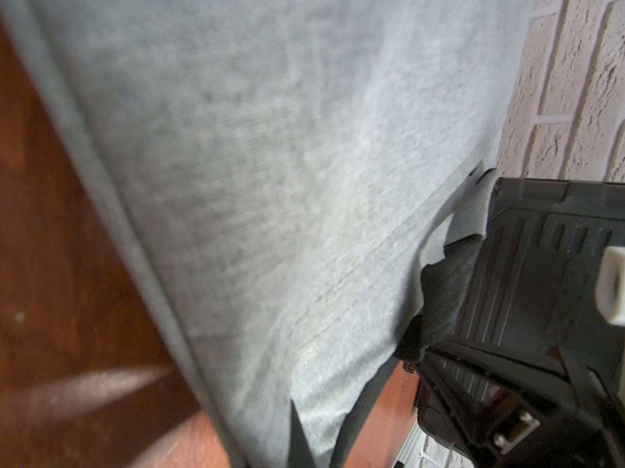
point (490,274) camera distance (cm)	39.4
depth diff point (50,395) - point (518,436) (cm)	-11.4
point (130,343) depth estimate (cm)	6.6
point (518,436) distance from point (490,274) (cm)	25.9
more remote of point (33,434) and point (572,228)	point (572,228)
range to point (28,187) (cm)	4.5
